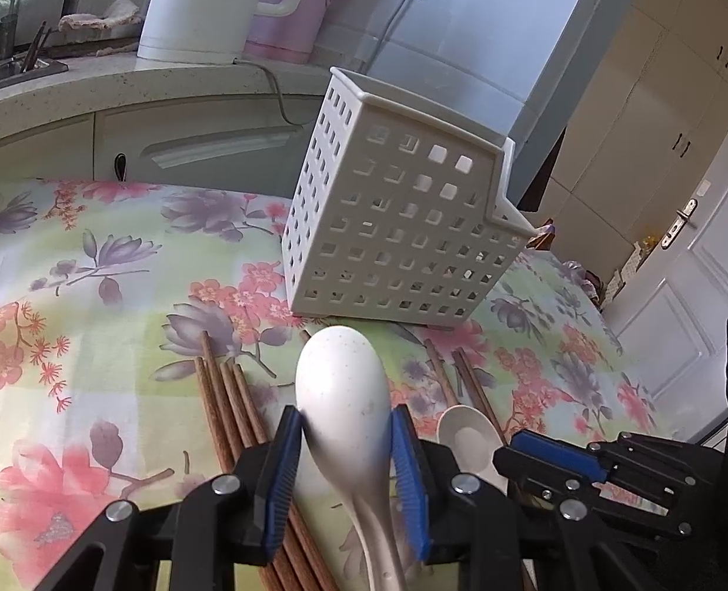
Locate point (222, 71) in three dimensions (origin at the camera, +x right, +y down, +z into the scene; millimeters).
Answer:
(-169, -283, 364)

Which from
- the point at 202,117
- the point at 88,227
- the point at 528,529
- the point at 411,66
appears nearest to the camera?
the point at 528,529

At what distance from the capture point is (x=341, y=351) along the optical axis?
4.83 inches

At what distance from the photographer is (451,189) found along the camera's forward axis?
0.619 feet

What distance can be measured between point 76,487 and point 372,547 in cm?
13.4

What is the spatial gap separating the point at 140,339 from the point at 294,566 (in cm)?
14.6

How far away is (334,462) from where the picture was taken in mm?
112

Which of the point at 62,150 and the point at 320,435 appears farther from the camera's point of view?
the point at 62,150

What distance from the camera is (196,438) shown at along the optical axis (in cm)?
15.3

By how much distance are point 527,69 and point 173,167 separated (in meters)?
0.54

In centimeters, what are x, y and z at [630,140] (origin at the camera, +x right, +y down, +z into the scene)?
(159.1, -96.9, 159.1)

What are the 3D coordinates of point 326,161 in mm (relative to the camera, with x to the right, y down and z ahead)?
(-19, -72, 185)

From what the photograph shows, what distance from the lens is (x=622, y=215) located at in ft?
5.90

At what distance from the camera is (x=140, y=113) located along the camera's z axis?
1.086ft

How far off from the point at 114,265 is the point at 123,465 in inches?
5.56

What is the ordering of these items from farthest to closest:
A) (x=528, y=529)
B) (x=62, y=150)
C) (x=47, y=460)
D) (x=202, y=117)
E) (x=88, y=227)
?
(x=202, y=117)
(x=62, y=150)
(x=88, y=227)
(x=47, y=460)
(x=528, y=529)

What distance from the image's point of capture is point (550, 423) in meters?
0.26

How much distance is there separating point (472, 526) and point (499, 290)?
0.34 m

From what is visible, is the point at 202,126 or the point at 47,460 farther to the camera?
the point at 202,126

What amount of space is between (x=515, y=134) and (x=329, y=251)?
20.06 inches

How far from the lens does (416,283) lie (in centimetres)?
24.3

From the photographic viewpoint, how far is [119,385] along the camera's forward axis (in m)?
0.15

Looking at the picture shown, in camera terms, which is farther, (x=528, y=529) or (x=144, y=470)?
(x=144, y=470)
